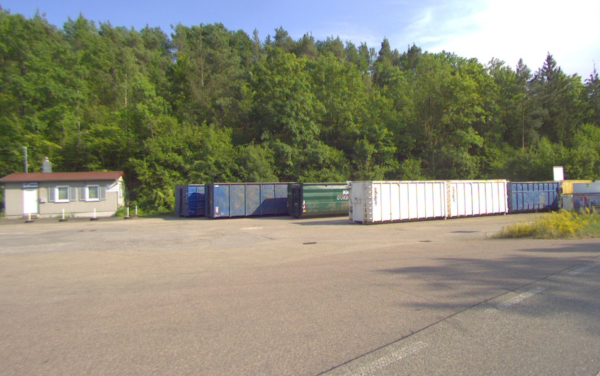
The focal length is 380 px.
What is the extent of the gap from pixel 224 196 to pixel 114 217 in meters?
9.90

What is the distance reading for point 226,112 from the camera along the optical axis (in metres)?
47.7

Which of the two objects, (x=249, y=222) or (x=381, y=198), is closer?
(x=381, y=198)

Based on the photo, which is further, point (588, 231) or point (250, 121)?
point (250, 121)

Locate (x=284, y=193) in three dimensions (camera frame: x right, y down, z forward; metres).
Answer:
(-1.25, 0.43, 30.67)

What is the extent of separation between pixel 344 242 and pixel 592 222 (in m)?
9.04

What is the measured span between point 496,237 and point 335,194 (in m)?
15.0

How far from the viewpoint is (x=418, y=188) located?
24.0 m

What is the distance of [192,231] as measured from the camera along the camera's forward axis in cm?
2121

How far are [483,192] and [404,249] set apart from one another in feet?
61.3

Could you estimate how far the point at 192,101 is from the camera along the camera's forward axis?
44.8m

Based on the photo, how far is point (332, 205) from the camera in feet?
93.6

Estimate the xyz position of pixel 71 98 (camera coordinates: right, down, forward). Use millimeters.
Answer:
(-23908, -9034, 40059)

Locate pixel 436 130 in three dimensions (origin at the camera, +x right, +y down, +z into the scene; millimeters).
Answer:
(16748, -6797, 45974)

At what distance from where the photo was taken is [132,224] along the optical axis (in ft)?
83.8

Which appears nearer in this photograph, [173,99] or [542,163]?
[542,163]

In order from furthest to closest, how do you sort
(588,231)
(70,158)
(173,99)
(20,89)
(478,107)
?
(173,99)
(478,107)
(70,158)
(20,89)
(588,231)

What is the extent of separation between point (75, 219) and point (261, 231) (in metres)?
18.8

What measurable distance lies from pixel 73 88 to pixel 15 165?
12360 millimetres

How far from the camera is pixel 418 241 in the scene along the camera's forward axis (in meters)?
14.1

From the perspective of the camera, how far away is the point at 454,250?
10.3 metres

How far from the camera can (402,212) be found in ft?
76.4

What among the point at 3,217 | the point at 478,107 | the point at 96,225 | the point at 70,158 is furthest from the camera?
the point at 478,107
